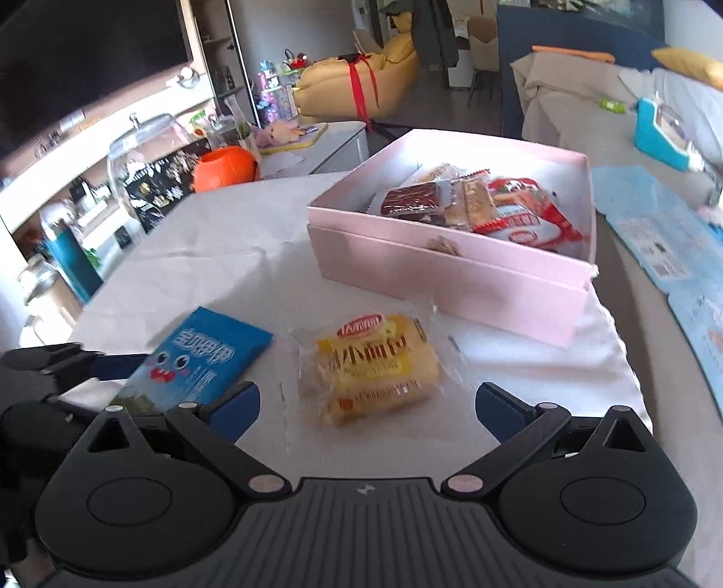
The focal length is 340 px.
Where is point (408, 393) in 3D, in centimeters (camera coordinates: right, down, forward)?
(2.2, 4.6, 17.2)

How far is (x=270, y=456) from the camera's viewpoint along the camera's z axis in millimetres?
174

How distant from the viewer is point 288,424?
188 millimetres

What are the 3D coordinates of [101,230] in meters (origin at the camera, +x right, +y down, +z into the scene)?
(-1.433, -0.400, 1.365)

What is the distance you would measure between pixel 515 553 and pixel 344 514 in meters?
0.029

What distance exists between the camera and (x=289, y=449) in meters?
0.176

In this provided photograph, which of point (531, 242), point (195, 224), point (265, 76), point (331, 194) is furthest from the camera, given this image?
point (265, 76)

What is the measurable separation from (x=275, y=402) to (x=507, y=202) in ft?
0.797

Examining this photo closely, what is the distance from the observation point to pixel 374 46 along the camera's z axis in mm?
3293

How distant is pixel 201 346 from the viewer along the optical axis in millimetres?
223

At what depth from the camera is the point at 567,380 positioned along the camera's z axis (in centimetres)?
17.6

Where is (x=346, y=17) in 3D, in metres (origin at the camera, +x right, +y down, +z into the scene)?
(-0.298, -4.191, 3.580)

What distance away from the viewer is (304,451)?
17.5cm

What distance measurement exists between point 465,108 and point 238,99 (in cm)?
196.8

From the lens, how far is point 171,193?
69.4 cm

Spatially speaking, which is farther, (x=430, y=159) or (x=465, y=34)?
(x=465, y=34)

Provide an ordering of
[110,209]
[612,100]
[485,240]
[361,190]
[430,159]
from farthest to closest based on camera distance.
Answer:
[110,209], [612,100], [430,159], [361,190], [485,240]

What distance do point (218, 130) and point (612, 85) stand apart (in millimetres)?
1606

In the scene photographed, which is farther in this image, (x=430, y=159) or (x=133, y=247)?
(x=133, y=247)

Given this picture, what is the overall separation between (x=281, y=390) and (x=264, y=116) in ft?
10.481

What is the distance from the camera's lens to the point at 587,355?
184mm

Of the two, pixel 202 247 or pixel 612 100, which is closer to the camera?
pixel 202 247

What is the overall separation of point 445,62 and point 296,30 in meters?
2.616
